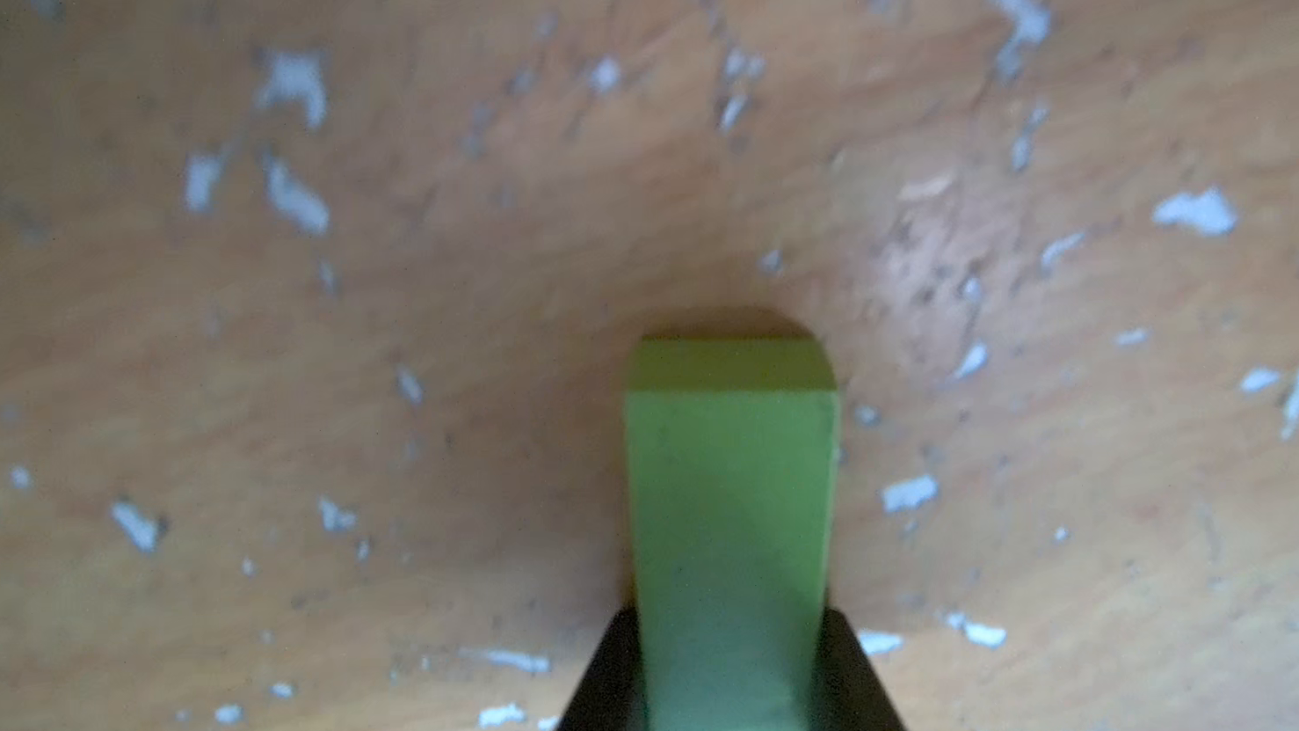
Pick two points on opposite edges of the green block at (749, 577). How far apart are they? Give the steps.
True span ≈ 2.4 cm
Edges: (635, 578), (826, 577)
Apparent span = √((826 − 635)² + (578 − 577)²) = 191 px
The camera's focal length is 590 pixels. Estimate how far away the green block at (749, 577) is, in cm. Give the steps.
Distance = focal length × true span ÷ apparent span = 590 × 2.4 ÷ 191 = 7.4 cm
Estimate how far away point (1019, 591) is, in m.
0.094
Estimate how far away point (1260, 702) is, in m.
0.108
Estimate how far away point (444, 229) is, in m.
0.068
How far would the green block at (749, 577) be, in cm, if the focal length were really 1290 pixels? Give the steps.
Distance = focal length × true span ÷ apparent span = 1290 × 2.4 ÷ 191 = 16.2 cm
